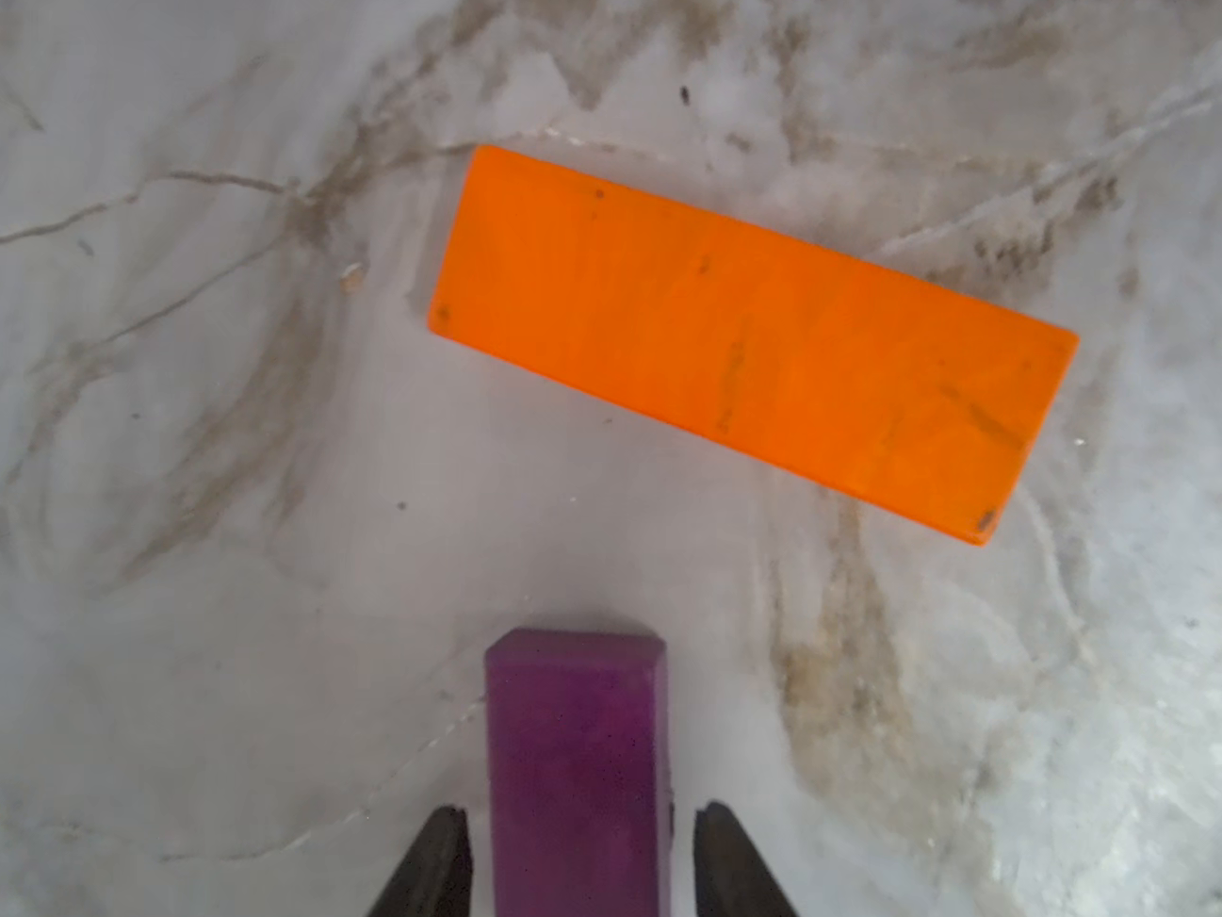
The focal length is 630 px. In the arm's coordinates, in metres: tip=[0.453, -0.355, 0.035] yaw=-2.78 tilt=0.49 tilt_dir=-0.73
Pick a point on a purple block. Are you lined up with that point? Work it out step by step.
Purple block: pixel (580, 771)
Where the gripper would land: (585, 835)
Error right in the picture ≈ 0.002 m
Error up in the picture ≈ 0.013 m
Picture right, in the arm's axes = (cos(yaw), sin(yaw)) = (cos(-2.78), sin(-2.78)) = (-0.935, -0.354)
Picture up, in the arm's axes = (-sin(yaw), cos(yaw)) = (0.354, -0.935)
Move = error right × picture right + error up × picture up = 0.002 × (-0.935, -0.354) + 0.013 × (0.354, -0.935) = (0.003, -0.013) m
Goal = tip + move = (0.453, -0.355) + (0.003, -0.013) = (0.456, -0.368) m
Length of the move = √(0.003² + (-0.013)²) = 0.013 m
Lined up (within 0.02 m)? 0.013 < 0.02, so yes
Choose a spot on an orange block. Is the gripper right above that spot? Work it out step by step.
Orange block: pixel (856, 374)
Where the gripper would land: (585, 835)
Error right in the picture ≈ 0.037 m
Error up in the picture ≈ 0.064 m
Picture right, in the arm's axes = (cos(yaw), sin(yaw)) = (cos(-2.78), sin(-2.78)) = (-0.935, -0.354)
Picture up, in the arm's axes = (-sin(yaw), cos(yaw)) = (0.354, -0.935)
Move = error right × picture right + error up × picture up = 0.037 × (-0.935, -0.354) + 0.064 × (0.354, -0.935) = (-0.012, -0.073) m
Goal = tip + move = (0.453, -0.355) + (-0.012, -0.073) = (0.441, -0.428) m
Length of the move = √((-0.012)² + (-0.073)²) = 0.074 m
Lined up (within 0.02 m)? 0.074 ≥ 0.02, so no
